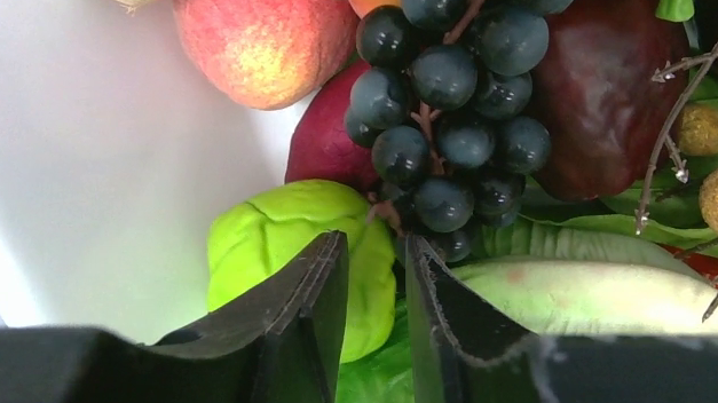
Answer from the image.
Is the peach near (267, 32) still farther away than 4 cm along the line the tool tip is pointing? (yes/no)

Yes

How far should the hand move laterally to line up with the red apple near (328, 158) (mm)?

My estimate is 19 mm left.

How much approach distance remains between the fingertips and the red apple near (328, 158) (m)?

0.045 m from the fingertips.

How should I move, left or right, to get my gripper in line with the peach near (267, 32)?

Looks like left.

